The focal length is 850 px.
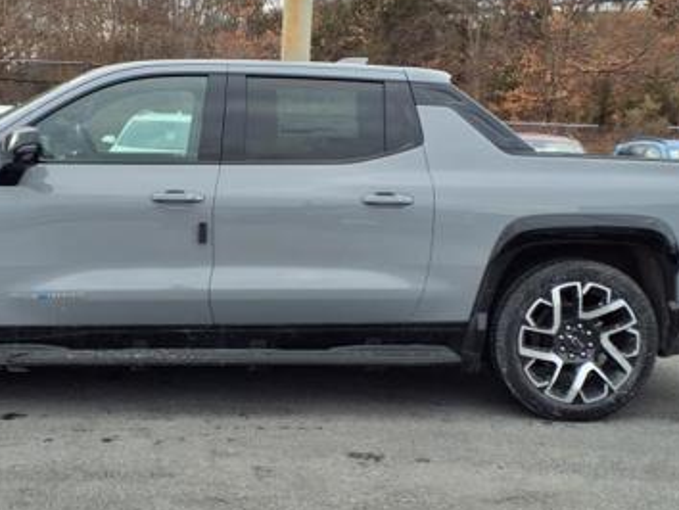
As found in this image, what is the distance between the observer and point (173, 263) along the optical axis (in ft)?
13.1

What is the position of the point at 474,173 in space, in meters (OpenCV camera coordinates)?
(0.66, -0.41, 4.28)

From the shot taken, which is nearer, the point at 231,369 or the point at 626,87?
the point at 231,369

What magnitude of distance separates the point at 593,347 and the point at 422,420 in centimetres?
95

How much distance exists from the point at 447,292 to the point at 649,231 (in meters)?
1.05

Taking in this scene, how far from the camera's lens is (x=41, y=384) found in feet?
14.9

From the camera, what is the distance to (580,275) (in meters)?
4.42

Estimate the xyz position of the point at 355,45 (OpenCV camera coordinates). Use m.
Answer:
(0.63, -8.48, 34.04)

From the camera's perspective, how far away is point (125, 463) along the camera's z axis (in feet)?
11.9

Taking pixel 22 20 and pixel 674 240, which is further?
pixel 22 20

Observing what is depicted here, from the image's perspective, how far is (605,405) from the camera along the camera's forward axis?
14.8 feet

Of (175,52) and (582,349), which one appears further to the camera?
(175,52)

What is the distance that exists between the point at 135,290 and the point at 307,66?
1.46 metres

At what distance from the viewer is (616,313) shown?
4.47 meters

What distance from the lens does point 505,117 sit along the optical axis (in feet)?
89.4

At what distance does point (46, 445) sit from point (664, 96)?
2856cm

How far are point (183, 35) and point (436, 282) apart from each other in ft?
67.9

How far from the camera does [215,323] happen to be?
4.08 metres

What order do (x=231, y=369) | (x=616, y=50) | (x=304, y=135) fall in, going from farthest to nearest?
1. (x=616, y=50)
2. (x=231, y=369)
3. (x=304, y=135)

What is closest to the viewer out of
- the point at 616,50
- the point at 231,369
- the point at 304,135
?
the point at 304,135

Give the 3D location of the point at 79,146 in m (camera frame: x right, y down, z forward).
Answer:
(-1.26, -0.52, 3.98)

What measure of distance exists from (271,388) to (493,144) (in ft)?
5.84

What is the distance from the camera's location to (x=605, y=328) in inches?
176
